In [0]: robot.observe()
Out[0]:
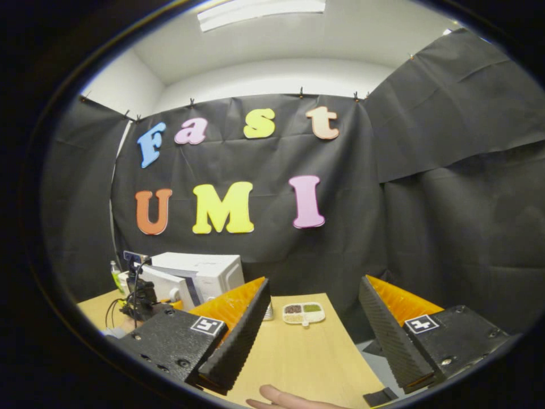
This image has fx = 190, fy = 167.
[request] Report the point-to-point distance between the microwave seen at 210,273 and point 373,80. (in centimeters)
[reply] About 201.8 cm.
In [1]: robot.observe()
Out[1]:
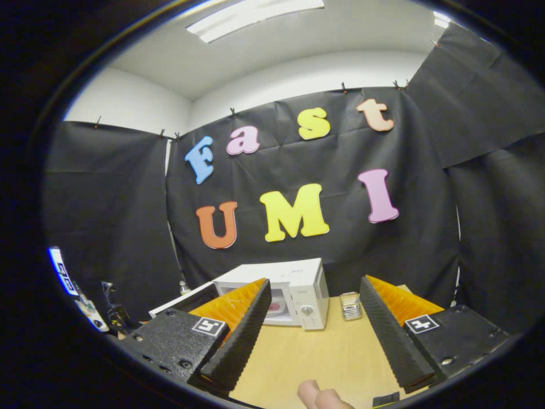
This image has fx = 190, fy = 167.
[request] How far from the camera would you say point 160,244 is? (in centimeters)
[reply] 102.5 cm from the camera.
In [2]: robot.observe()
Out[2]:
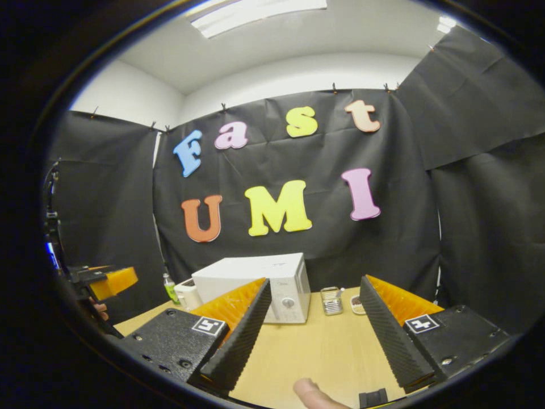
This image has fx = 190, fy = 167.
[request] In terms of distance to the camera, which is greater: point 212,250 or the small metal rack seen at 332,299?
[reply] Point 212,250, it's more distant.
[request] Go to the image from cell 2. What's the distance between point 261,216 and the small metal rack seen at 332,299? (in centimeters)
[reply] Just about 60.5 cm.
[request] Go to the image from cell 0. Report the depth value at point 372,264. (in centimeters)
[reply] Estimated at 84.4 cm.
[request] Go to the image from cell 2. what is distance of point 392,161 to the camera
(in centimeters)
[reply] 85.1 cm, roughly.
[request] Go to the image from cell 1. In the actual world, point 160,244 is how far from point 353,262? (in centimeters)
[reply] My estimate is 119.0 cm.
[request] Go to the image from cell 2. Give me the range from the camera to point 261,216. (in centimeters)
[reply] I'd say 99.8 cm.
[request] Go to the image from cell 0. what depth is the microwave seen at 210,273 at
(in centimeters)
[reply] About 54.7 cm.
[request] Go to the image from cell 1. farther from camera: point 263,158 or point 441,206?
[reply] Point 263,158, by depth.
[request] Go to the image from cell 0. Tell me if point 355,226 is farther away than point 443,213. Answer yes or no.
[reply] Yes
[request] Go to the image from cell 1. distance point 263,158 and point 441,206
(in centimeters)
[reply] 107.2 cm
